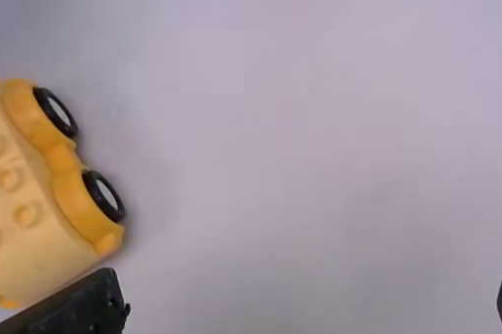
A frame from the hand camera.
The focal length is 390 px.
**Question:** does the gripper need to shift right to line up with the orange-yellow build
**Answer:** no

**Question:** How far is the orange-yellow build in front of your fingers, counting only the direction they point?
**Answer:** The orange-yellow build lies ahead of the gripper tips, along the gripper axis, by 4.6 cm.

